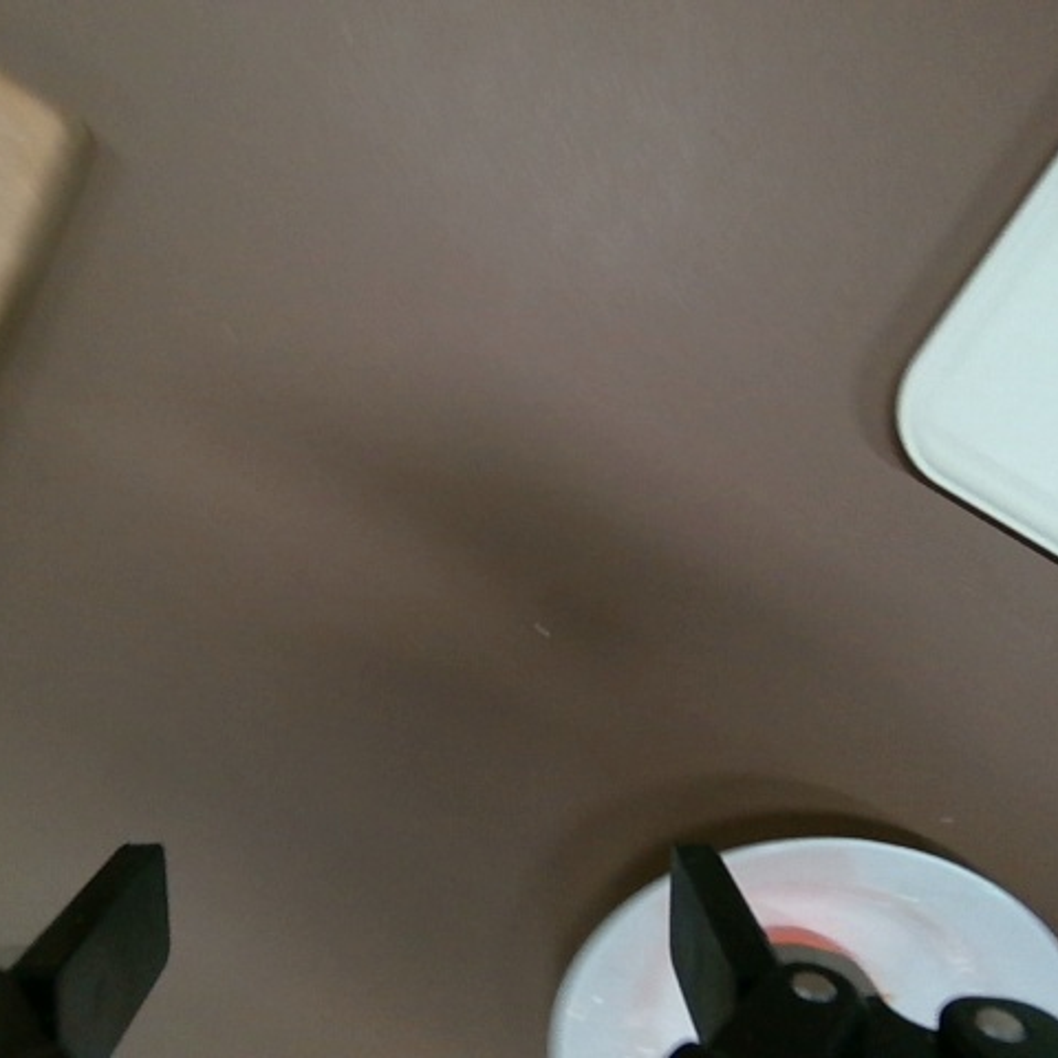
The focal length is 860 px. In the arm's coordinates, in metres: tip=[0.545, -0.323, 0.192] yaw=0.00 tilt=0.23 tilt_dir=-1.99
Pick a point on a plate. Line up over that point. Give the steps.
Plate: at (907, 926)
Where the gripper would land: (494, 544)
Gap right in the picture ≈ 0.180 m
Gap up in the picture ≈ -0.168 m
Picture right, in the arm's axes = (cos(yaw), sin(yaw)) = (cos(0.00), sin(0.00)) = (1.000, 0.000)
Picture up, in the arm's axes = (-sin(yaw), cos(yaw)) = (0.000, 1.000)
Move = gap right · picture right + gap up · picture up = 0.180 · (1.000, 0.000) + (-0.168) · (0.000, 1.000) = (0.180, -0.168) m
Goal = tip + move = (0.545, -0.323) + (0.180, -0.168) = (0.725, -0.491) m
Distance to move = √(0.180² + (-0.168)²) = 0.246 m
Already lined up (within 0.02 m)? 0.246 ≥ 0.02, so no
